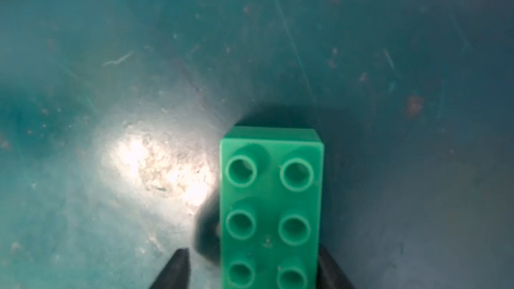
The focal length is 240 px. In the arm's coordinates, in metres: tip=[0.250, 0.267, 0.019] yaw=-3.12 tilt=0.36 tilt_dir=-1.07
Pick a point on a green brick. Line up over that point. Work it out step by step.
Green brick: pixel (270, 229)
Spot straight below the gripper: (238, 262)
Offset right in the image ≈ 0.012 m
Offset up in the image ≈ 0.022 m
Image right, in the arm's axes = (cos(yaw), sin(yaw)) = (cos(-3.12), sin(-3.12)) = (-1.000, -0.022)
Image up, in the arm's axes = (-sin(yaw), cos(yaw)) = (0.022, -1.000)
Move = offset right * image right + offset up * image up = 0.012 * (-1.000, -0.022) + 0.022 * (0.022, -1.000) = (-0.012, -0.022) m
Goal = tip + move = (0.250, 0.267) + (-0.012, -0.022) = (0.238, 0.245) m
Length of the move = sqrt((-0.012)^2 + (-0.022)^2) = 0.025 m
Already lined up (within 0.02 m)? 0.025 >= 0.02, so no
